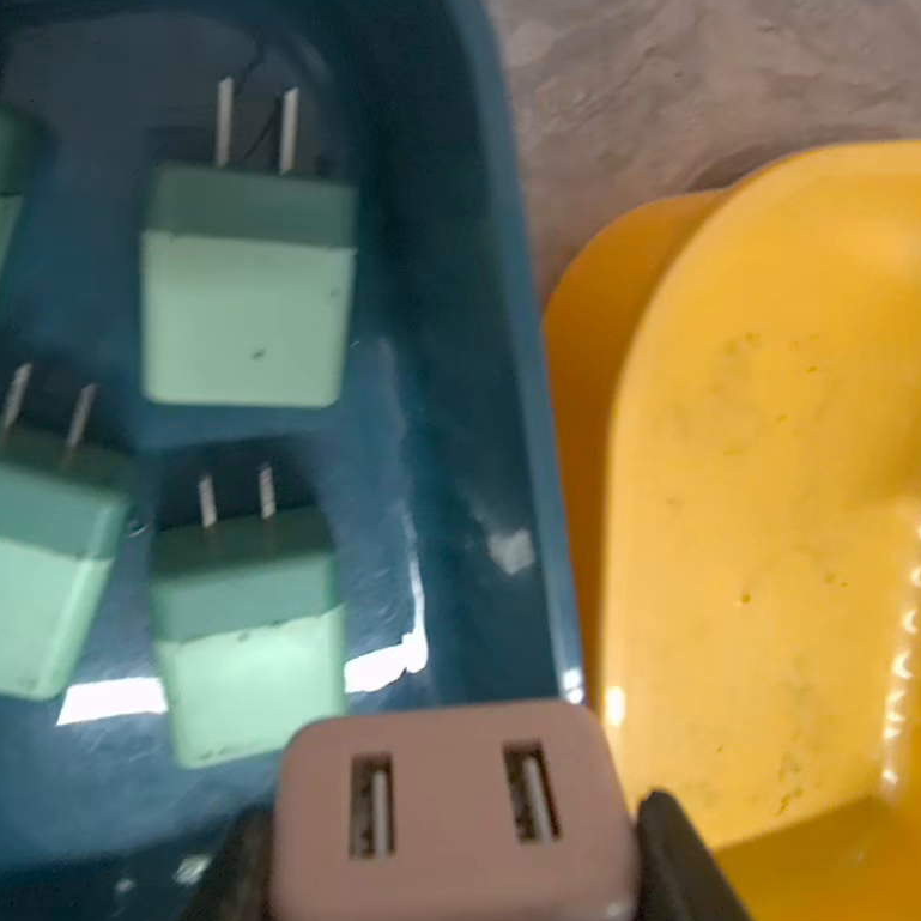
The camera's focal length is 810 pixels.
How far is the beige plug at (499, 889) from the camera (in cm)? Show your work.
Physical span ≈ 3.4 cm
Edge pixels: (270, 889), (636, 889)
Span in pixels = 636 - 270 = 366 px
Depth = focal length * physical span / span in pixels = 810 * 3.4 / 366 = 7.5 cm
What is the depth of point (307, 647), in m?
0.178
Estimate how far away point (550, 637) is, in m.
0.150
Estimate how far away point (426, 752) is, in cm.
8.6
